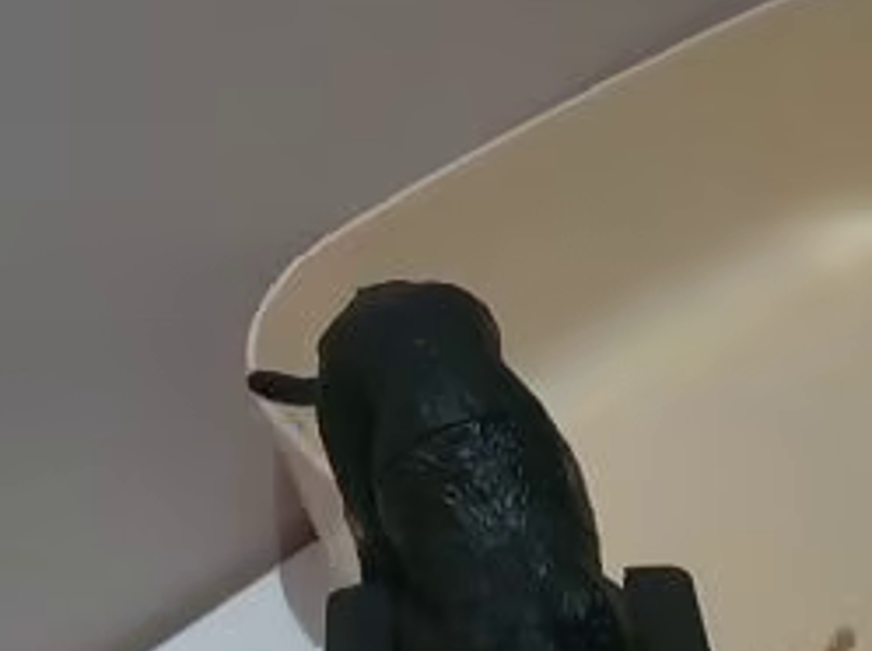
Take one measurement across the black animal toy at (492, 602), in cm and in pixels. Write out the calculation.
True span ≈ 2.6 cm
Endpoints: (393, 632), (605, 568)
Apparent span = √((605 - 393)² + (632 - 568)²) = 221 px
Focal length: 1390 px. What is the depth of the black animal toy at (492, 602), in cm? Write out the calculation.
Distance = focal length · true span / apparent span = 1390 · 2.6 / 221 = 16.4 cm
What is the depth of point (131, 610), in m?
0.350
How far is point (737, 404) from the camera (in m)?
0.386
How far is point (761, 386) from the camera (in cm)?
39.1
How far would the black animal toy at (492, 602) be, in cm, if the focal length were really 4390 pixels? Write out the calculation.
Distance = focal length · true span / apparent span = 4390 · 2.6 / 221 = 51.6 cm
